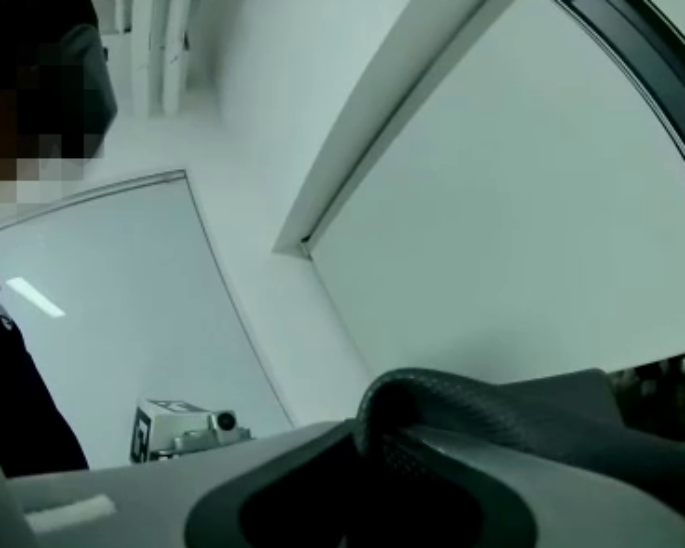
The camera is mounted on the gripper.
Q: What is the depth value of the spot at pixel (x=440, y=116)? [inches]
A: Approx. 25.5 inches
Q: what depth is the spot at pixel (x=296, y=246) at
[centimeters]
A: Approx. 145.4 centimeters
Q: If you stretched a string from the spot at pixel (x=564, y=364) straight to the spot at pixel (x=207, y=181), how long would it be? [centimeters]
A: Approx. 167.7 centimeters
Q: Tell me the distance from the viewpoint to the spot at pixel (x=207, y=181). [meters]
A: Approx. 1.401 meters
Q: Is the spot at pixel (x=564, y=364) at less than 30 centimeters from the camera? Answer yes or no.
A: No
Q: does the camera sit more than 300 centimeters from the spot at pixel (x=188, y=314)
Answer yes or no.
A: No
